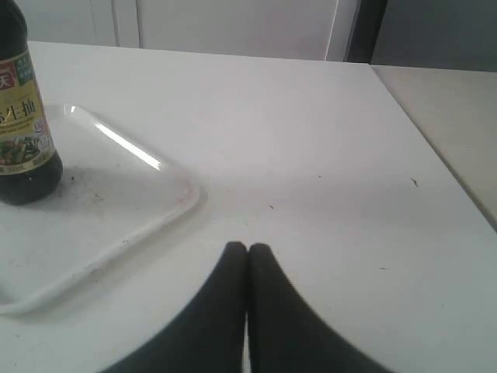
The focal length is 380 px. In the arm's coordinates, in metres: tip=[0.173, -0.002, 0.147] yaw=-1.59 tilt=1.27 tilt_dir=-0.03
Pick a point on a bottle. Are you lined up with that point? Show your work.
Bottle: at (23, 132)
Where the gripper would land, going straight down: below the image
Gap right in the image ≈ -0.175 m
Gap up in the image ≈ 0.191 m
Image right, in the arm's axes = (cos(yaw), sin(yaw)) = (cos(-1.59), sin(-1.59)) = (-0.019, -1.000)
Image up, in the arm's axes = (-sin(yaw), cos(yaw)) = (1.000, -0.019)
Move = gap right × image right + gap up × image up = -0.175 × (-0.019, -1.000) + 0.191 × (1.000, -0.019) = (0.194, 0.171) m
Target = tip + move = (0.173, -0.002) + (0.194, 0.171) = (0.367, 0.169) m
Length of the move = √(0.194² + 0.171²) = 0.259 m
Lined up (within 0.02 m)? 0.259 ≥ 0.02, so no
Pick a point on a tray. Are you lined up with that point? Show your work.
Tray: at (133, 228)
Where the gripper would land, going straight down: below the image
Gap right in the image ≈ -0.092 m
Gap up in the image ≈ 0.160 m
Image right, in the arm's axes = (cos(yaw), sin(yaw)) = (cos(-1.59), sin(-1.59)) = (-0.019, -1.000)
Image up, in the arm's axes = (-sin(yaw), cos(yaw)) = (1.000, -0.019)
Move = gap right × image right + gap up × image up = -0.092 × (-0.019, -1.000) + 0.160 × (1.000, -0.019) = (0.162, 0.089) m
Target = tip + move = (0.173, -0.002) + (0.162, 0.089) = (0.335, 0.087) m
Length of the move = √(0.162² + 0.089²) = 0.185 m
Lined up (within 0.02 m)? 0.185 ≥ 0.02, so no
